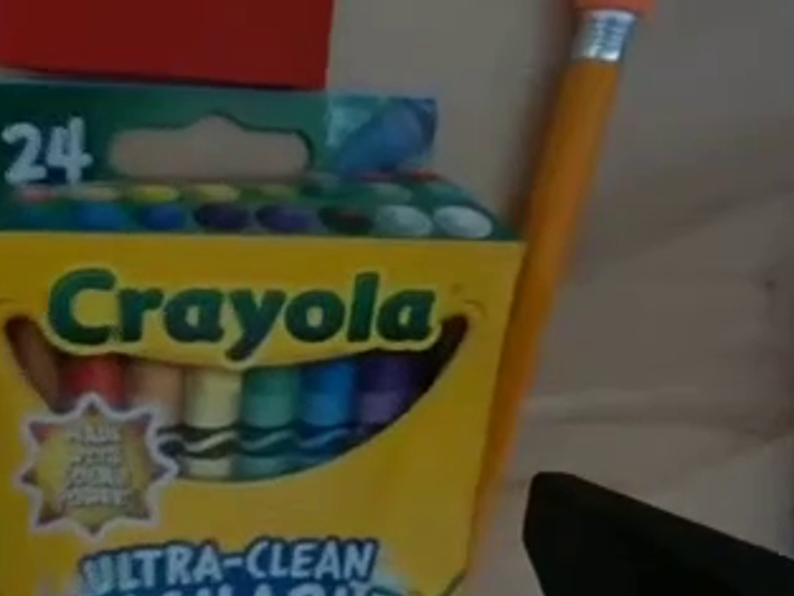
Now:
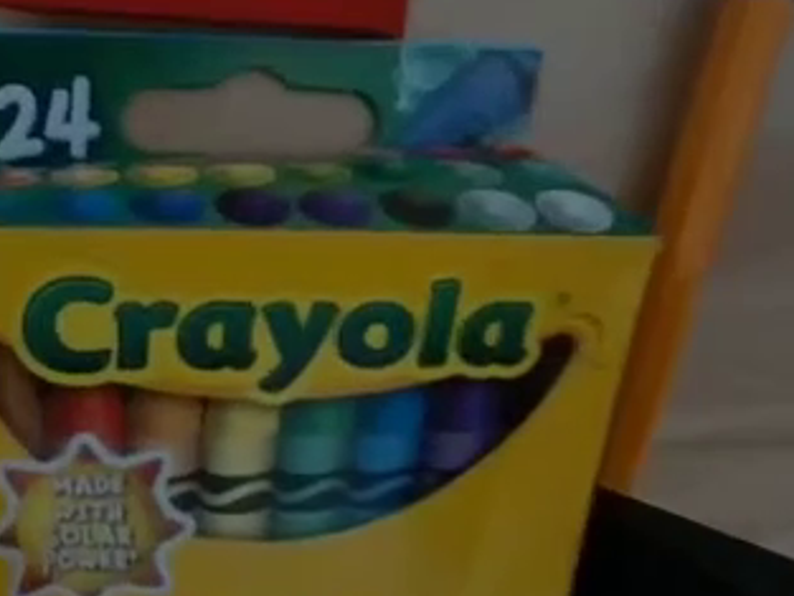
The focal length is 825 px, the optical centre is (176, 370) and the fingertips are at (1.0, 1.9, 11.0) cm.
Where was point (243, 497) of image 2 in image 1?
[214, 445]
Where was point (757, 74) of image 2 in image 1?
[593, 123]
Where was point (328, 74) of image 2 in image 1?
[273, 117]
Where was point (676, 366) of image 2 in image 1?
[543, 349]
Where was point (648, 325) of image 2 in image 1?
[520, 309]
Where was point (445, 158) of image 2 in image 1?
[369, 181]
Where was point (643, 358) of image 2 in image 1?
[516, 342]
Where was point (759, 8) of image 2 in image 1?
[593, 72]
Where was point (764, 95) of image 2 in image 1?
[600, 138]
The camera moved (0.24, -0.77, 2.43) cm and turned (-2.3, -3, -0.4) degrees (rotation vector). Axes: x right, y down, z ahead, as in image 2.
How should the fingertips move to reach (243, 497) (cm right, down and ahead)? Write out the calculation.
Match in image 1: (214, 445)
Lens distortion: small
Corrected for the turn = (214, 445) rotated by (2.3, 3, 0.4) degrees = (257, 412)
Disparity in y = 412 - 497 = -85 px
Pixels from centre = 412 - 370 = 42 px
Depth = (focal length × move down - pixels from centre × move ahead) / disparity = (825 × (-0.77) - 42 × 2.43) / (-85) = (-635.25 - 102.06) / (-85) = -737.31 / (-85) = 8.7 cm
Right of the camera = (x - centre x) × depth / focal length = (243 - 176) × 8.7 / 825 = 0.7 cm
Down from the camera = (y - centre y) × depth / focal length = (497 - 370) × 8.7 / 825 = 1.3 cm
Offset = (right, down, depth) - fingertips = (0.7, 1.3, 8.7) - (1.0, 1.9, 11.0) = (-0.3, -0.6, -2.3) cm
If I closed now, would that point be between the fingertips? maybe
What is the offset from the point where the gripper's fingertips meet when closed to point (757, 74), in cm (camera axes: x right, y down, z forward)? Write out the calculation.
Match in image 1: (593, 123)
Lens distortion: small
Corrected for the turn = (593, 123) rotated by (2.3, 3, 0.4) degrees = (657, 82)
Disparity in x = 657 - 757 = -100 px
Pixels from centre = 657 - 176 = 481 px
Depth = (focal length × move right - pixels from centre × move ahead) / disparity = (825 × 0.24 - 481 × 2.43) / (-100) = (198 - 1168.83) / (-100) = -970.83 / (-100) = 9.7 cm
Right of the camera ≈ 7.0 cm
Down from the camera ≈ -3.5 cm
Offset = (right, down, depth) - fingertips = (7.0, -3.5, 9.7) - (1.0, 1.9, 11.0) = (6.0, -5.4, -1.3) cm
If I closed now, would that point be between the fingertips? no
